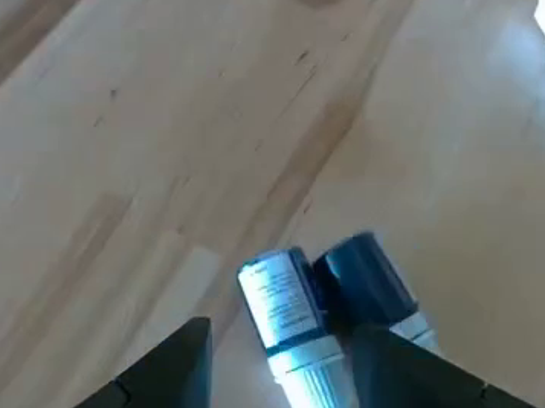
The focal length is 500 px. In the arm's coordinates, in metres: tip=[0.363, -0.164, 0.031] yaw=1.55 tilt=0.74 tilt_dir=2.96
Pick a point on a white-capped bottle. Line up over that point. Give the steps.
White-capped bottle: at (292, 332)
Going straight down, the gripper lands at: (280, 357)
Error right in the picture ≈ 0.003 m
Error up in the picture ≈ 0.006 m
Picture right, in the arm's axes = (cos(yaw), sin(yaw)) = (cos(1.55), sin(1.55)) = (0.021, 1.000)
Picture up, in the arm's axes = (-sin(yaw), cos(yaw)) = (-1.000, 0.021)
Move = error right · picture right + error up · picture up = 0.003 · (0.021, 1.000) + 0.006 · (-1.000, 0.021) = (-0.006, 0.003) m
Target = tip + move = (0.363, -0.164) + (-0.006, 0.003) = (0.357, -0.161) m
Length of the move = √((-0.006)² + 0.003²) = 0.007 m
Lined up before the move (within 0.02 m)? 0.007 < 0.02, so yes
